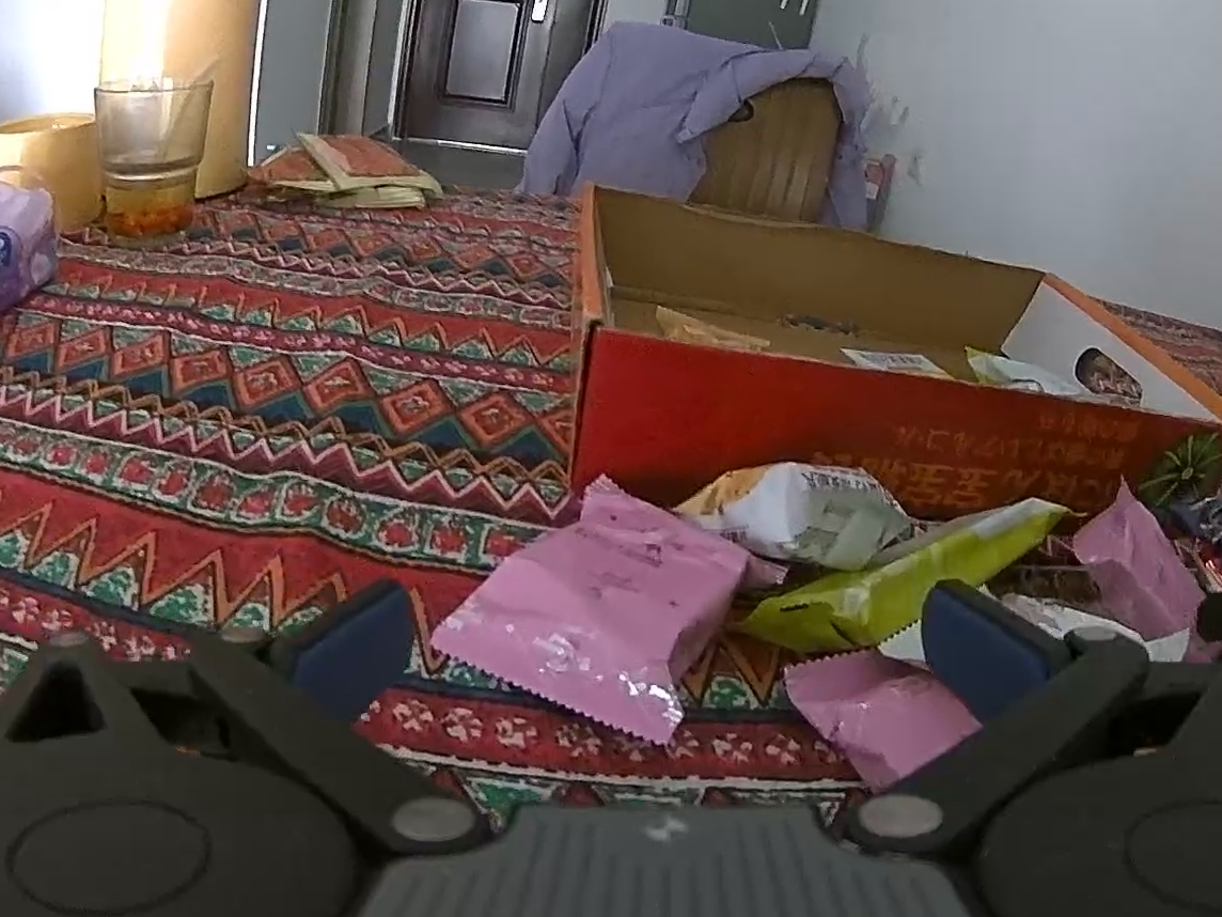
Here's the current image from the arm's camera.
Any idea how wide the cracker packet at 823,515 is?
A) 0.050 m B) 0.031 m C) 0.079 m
B
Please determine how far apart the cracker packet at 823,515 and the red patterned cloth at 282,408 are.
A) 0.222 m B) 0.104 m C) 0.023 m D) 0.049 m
A
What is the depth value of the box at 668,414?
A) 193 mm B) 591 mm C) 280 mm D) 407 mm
C
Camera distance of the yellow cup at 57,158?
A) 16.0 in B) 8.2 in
A
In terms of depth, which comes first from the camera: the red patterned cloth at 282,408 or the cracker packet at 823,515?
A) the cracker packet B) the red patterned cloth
A
